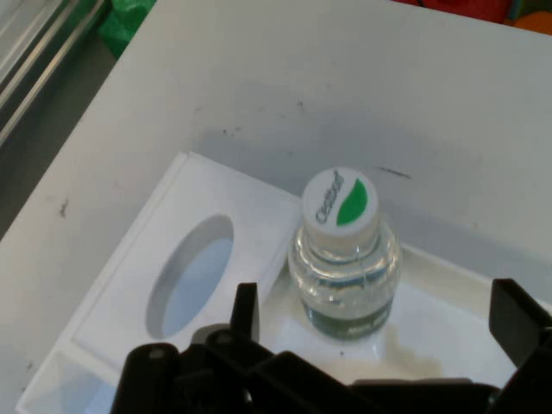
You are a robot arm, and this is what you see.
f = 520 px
Give the depth of the bottle relative to the camera. Measure in millimeters. Leave out the unit. Write None for anything that's not in the picture.
234

Looking at this photo, is the spot at (x=89, y=76) or the spot at (x=376, y=138) farther from where the picture was taken?
spot at (x=89, y=76)

Which object, the spot at (x=136, y=26) or the spot at (x=275, y=59), has more distance to the camera?
spot at (x=136, y=26)

